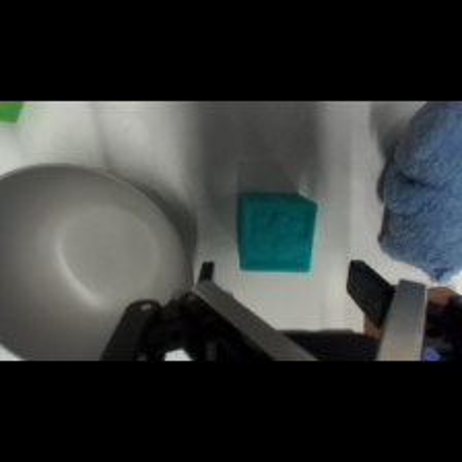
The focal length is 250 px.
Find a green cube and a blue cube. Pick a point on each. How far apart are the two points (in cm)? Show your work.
Green cube: at (11, 112), depth ≈ 19.9 cm
Blue cube: at (277, 232), depth ≈ 18.9 cm
Difference across the image ≈ 23.1 cm
Depth difference = 19.9 - 18.9 = 1.0 cm
Total distance = √(difference across the image² + depth difference²) = √(23.1² + 1.0²) = 23.1 cm
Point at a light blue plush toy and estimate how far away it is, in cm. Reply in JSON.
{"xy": [421, 192], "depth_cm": 19.6}
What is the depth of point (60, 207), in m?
0.217
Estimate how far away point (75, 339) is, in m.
0.228
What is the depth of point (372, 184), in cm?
22.8
